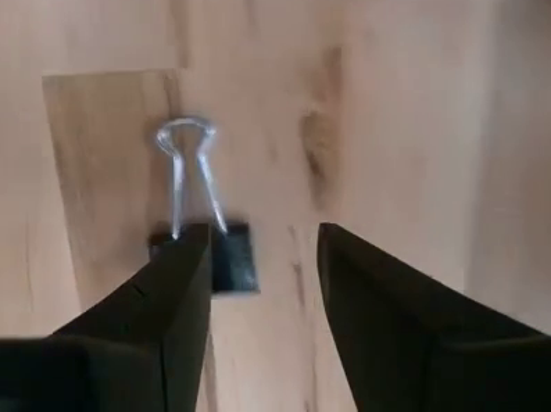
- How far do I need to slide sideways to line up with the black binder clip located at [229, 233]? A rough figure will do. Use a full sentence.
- Centering the tool tip on the black binder clip located at [229, 233] calls for a sideways translation of 1 centimetre left.
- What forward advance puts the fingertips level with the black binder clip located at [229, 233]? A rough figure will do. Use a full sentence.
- The remaining forward travel before the fingers are even with the black binder clip located at [229, 233] is 3 centimetres.
